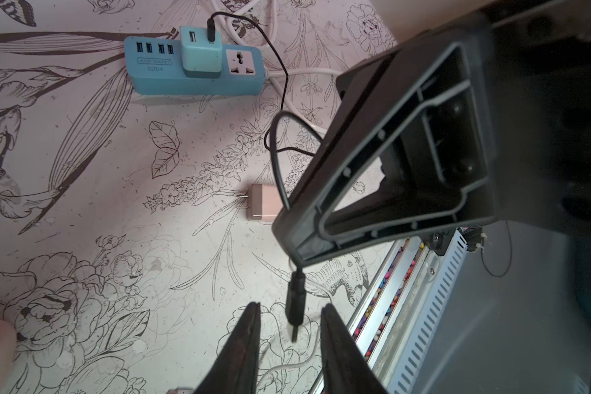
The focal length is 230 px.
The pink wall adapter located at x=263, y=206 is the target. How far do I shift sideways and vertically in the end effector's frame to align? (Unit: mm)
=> The alignment correction needed for the pink wall adapter located at x=263, y=206 in the gripper's own frame is 34 mm left and 53 mm down.
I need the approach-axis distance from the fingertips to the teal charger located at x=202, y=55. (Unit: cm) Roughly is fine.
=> The fingertips would draw even with the teal charger located at x=202, y=55 after a forward move of 21 cm.
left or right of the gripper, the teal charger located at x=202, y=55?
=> To line up with the teal charger located at x=202, y=55, the gripper must shift left.
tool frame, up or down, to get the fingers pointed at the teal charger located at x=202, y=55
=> In the end effector's frame, the vertical direction toward the teal charger located at x=202, y=55 is up.
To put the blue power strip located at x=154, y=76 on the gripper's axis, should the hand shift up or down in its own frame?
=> To aim directly at the blue power strip located at x=154, y=76, the end effector must shift, in its own frame, up.
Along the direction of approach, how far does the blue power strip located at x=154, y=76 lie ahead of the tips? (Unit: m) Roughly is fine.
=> The remaining forward travel before the fingers are even with the blue power strip located at x=154, y=76 is 0.22 m.
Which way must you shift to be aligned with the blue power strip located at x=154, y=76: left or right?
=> To center on the blue power strip located at x=154, y=76, the arm must translate left.
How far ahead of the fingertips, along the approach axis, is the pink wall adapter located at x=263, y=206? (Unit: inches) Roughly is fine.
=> In the gripper's forward direction, the gap from the tips to the pink wall adapter located at x=263, y=206 measures 7 in.
